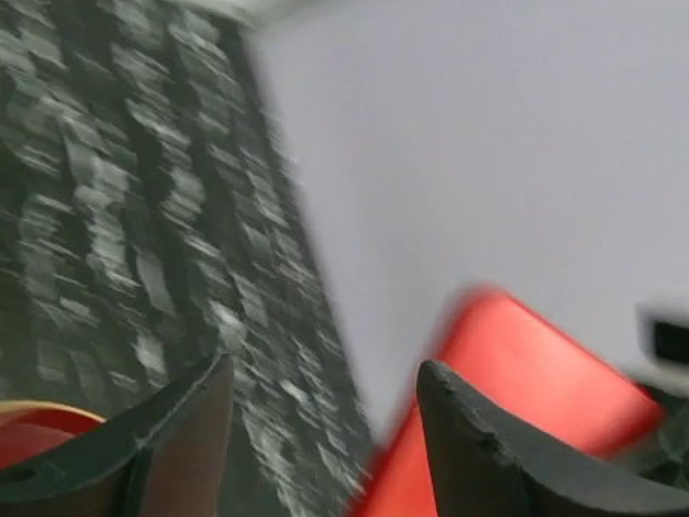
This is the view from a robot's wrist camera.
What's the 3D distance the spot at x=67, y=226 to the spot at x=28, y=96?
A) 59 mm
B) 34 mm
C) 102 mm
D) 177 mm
C)
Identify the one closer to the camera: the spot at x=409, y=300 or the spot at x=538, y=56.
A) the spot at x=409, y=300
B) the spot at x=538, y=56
B)
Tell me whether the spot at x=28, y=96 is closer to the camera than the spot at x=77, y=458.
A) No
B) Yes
A)
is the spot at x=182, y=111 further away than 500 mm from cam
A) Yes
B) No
A)
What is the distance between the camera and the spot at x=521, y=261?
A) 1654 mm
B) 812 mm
B)
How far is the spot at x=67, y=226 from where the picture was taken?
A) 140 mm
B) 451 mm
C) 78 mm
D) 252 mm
B)
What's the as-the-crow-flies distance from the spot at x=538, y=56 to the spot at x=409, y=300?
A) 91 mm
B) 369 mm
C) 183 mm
B)
